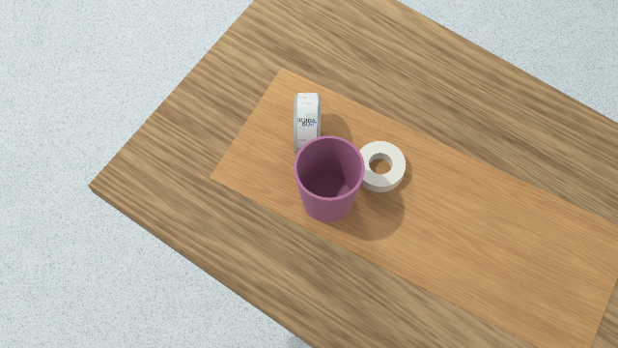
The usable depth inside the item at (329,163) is 0.09m.
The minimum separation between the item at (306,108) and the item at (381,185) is 0.05m.
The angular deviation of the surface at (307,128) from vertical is 56 degrees.
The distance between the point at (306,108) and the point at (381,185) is 0.14m.
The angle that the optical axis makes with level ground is 66 degrees.
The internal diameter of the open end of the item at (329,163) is 0.08m.
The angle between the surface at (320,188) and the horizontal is 0 degrees.
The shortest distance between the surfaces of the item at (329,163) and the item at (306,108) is 0.01m.
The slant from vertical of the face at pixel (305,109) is 90 degrees.
